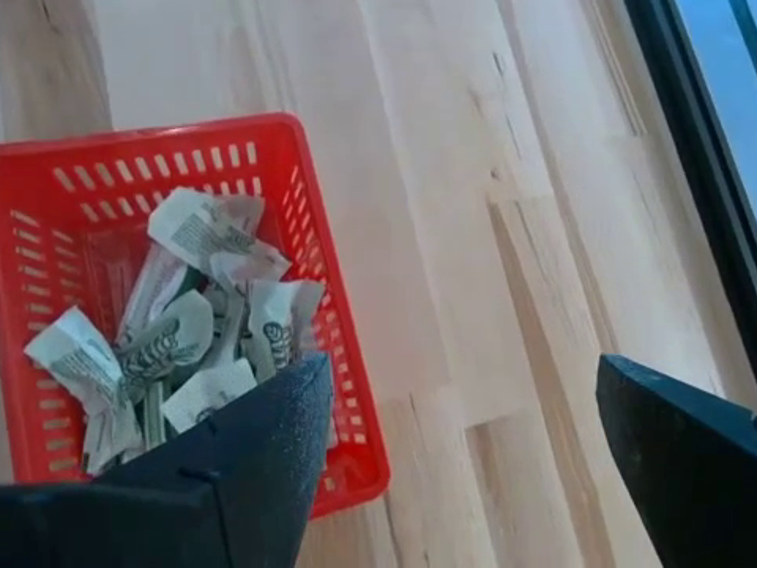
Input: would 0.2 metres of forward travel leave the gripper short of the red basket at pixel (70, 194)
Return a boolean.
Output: false
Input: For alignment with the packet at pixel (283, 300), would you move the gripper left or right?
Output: left
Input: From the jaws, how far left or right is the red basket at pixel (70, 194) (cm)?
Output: 15.3 centimetres to the left
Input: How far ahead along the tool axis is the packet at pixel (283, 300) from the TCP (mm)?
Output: 83 millimetres
